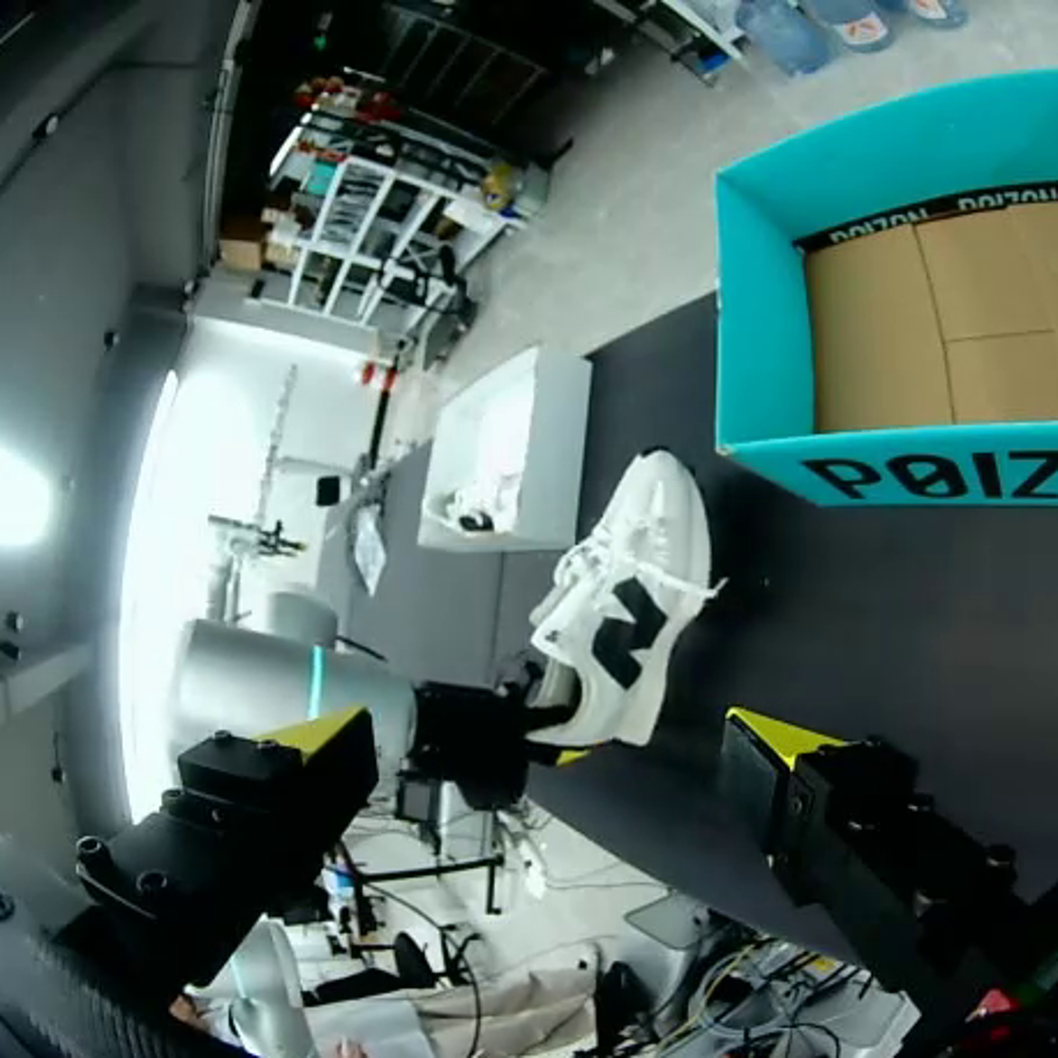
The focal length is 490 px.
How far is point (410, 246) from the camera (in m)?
3.81
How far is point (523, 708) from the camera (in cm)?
41.5
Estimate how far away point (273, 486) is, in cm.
427.9
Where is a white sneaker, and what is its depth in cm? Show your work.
Location: (631, 587)
Endpoints: (559, 745), (685, 467)
Apparent span = √((685 - 559)² + (745 - 467)²) = 305 px
Physical span ≈ 27.1 cm
Distance from the camera = focal length × physical span / apparent span = 490 × 27.1 / 305 = 43.5 cm
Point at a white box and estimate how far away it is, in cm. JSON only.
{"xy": [530, 444], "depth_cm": 65.1}
